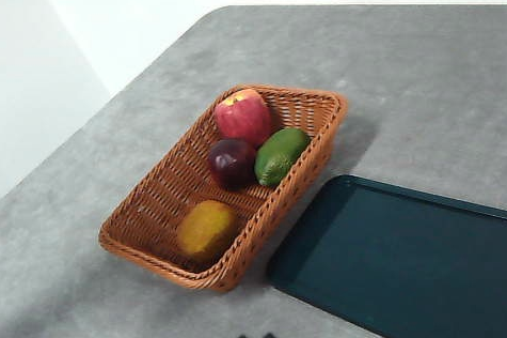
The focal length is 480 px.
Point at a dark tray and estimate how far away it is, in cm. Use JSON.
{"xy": [438, 279], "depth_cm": 43.3}
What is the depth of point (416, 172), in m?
0.527
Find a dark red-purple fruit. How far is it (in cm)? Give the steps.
Position in the image: (232, 162)
Opposite edges: (231, 139), (231, 190)
Apparent size = 190 - 139 = 51 px
True size ≈ 6.0 cm
Depth = focal length × true size / apparent size = 480 × 6.0 / 51 = 56.5 cm
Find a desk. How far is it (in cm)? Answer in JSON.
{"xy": [459, 76], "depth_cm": 60.1}
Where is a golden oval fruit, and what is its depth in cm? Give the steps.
Position in the image: (205, 229)
Opposite edges: (188, 257), (225, 204)
Apparent size = √((225 - 188)² + (257 - 204)²) = 65 px
True size ≈ 6.8 cm
Depth = focal length × true size / apparent size = 480 × 6.8 / 65 = 50.2 cm
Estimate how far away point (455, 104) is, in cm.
57.4
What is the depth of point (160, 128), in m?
0.763
